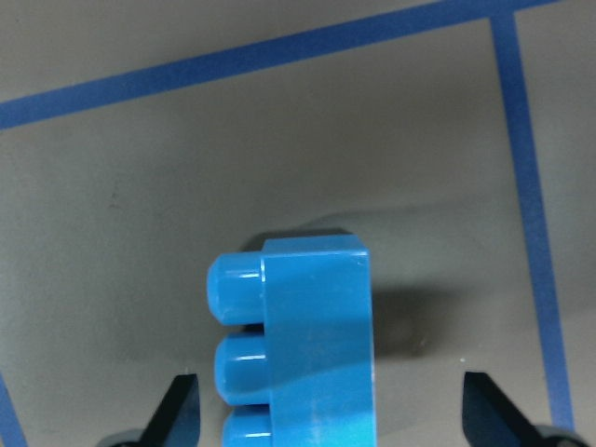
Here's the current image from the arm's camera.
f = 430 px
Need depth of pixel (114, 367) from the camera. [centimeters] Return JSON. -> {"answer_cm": 18.1}
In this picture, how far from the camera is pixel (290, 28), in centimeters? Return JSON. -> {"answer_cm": 16.2}
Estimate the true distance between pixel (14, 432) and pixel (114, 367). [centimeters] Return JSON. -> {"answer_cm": 5.3}
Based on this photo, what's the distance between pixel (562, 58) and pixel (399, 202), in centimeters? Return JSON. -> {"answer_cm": 8.4}
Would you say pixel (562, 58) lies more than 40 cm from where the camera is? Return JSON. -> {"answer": false}
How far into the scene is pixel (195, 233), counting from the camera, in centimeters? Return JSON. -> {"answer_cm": 17.4}
